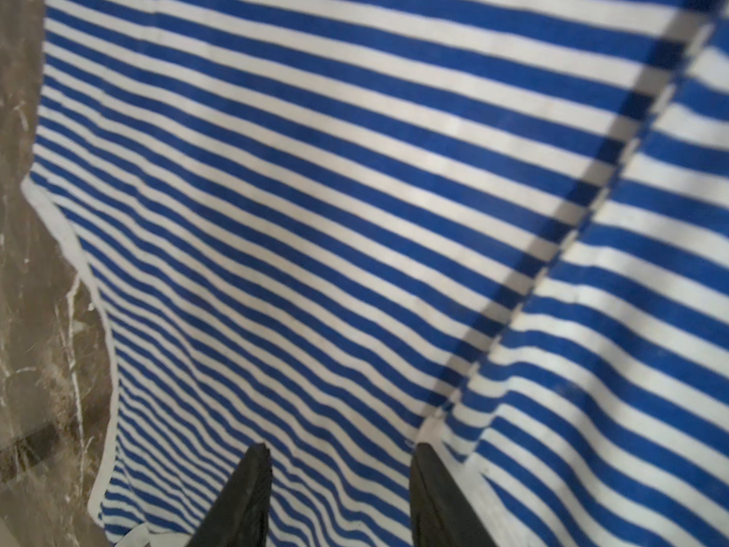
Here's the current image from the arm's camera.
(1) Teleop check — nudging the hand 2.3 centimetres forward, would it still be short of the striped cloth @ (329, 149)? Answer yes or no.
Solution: Yes.
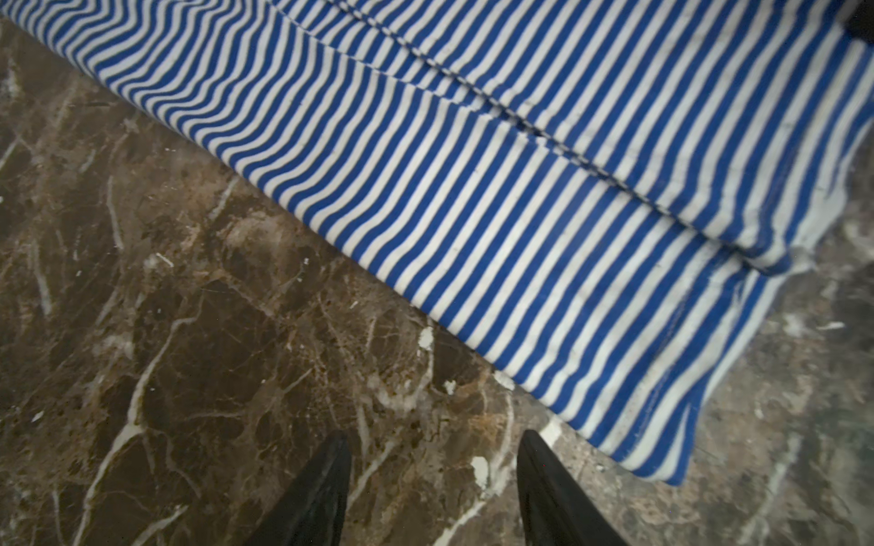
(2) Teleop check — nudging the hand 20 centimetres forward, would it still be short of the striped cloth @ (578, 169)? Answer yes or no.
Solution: No.
